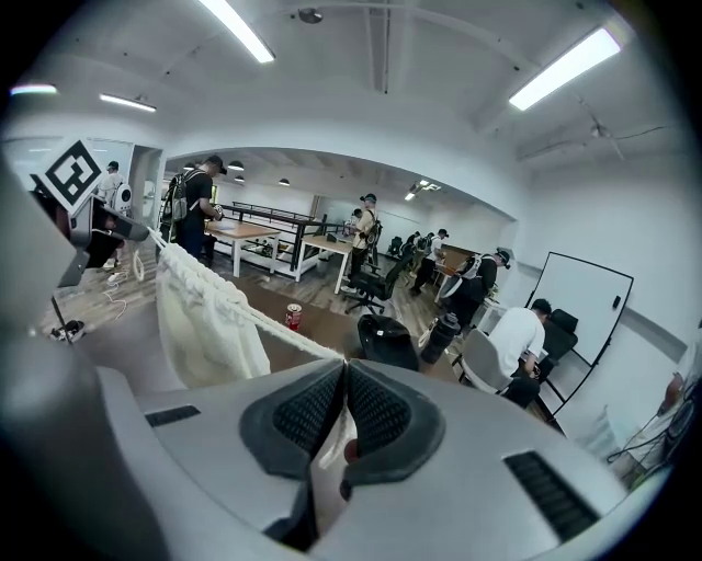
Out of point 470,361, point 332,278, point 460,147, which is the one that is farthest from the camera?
point 332,278

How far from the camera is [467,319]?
2.23 m

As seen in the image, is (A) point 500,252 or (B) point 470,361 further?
(A) point 500,252

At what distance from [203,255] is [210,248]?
21.3 centimetres

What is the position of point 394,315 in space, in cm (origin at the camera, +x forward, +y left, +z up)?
(253.2, -71.3, -61.9)

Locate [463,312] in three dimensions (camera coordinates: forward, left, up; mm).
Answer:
(2219, -1757, -567)

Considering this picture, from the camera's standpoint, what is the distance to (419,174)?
6.822ft

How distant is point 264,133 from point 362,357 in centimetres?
347.0

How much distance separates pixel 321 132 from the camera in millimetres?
2044

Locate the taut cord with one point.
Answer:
(275,325)

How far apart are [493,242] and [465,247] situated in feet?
3.25

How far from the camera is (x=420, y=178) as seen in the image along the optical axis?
2175mm

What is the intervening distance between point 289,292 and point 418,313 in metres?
2.21

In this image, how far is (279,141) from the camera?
2.14m

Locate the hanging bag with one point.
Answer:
[203, 323]

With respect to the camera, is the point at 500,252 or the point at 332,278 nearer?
the point at 500,252

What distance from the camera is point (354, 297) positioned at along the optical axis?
2.56 metres

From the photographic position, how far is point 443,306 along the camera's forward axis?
3445 millimetres

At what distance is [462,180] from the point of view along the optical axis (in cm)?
197.7
